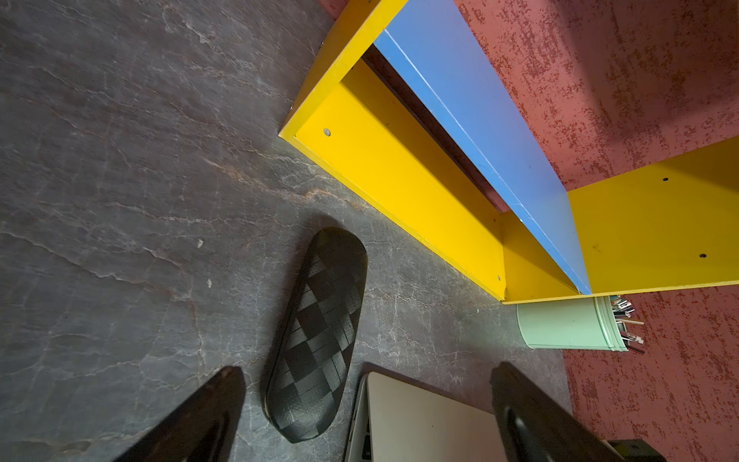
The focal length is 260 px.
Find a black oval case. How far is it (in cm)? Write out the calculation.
Position in the image: (320, 339)
Edges: (283, 327), (353, 345)
Apparent span = sqrt((353 - 283)^2 + (345 - 327)^2) = 72 px
True span ≈ 5.9 cm
Distance from the camera = focal length * true span / apparent span = 260 * 5.9 / 72 = 21.3 cm
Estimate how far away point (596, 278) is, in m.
0.43
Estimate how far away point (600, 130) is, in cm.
48.3
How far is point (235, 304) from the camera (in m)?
0.20
